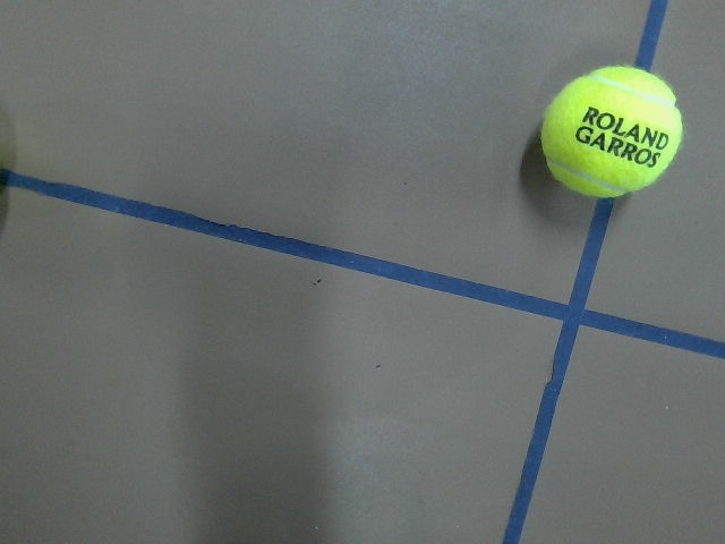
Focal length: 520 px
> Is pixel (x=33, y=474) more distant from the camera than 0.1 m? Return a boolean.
true
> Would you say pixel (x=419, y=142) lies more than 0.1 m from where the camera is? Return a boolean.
true
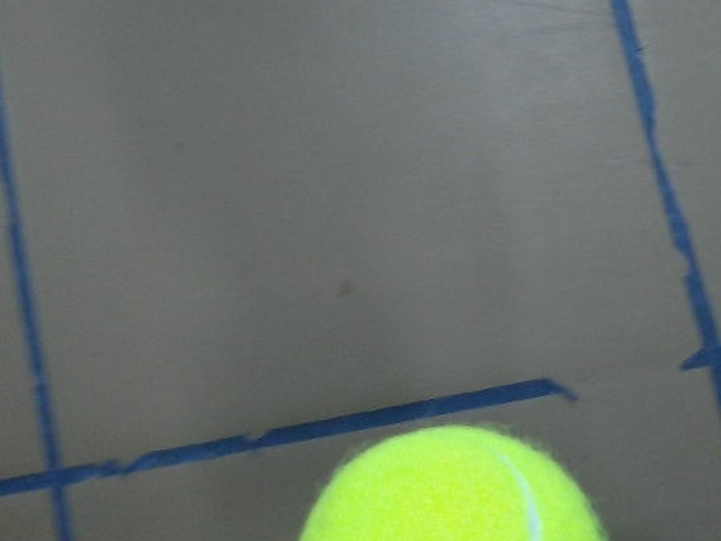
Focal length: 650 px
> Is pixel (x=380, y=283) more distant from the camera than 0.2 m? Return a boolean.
true
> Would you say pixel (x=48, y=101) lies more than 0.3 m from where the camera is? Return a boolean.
true
